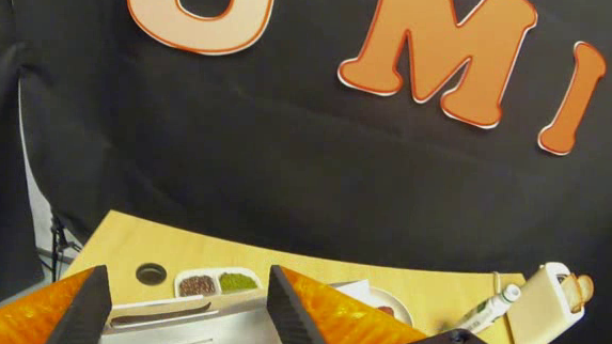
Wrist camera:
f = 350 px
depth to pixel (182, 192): 75.4 cm
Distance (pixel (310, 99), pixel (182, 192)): 38.6 cm
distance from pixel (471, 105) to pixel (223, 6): 51.4 cm
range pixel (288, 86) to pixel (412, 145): 28.1 cm
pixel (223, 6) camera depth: 51.3 cm
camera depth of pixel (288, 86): 59.9 cm
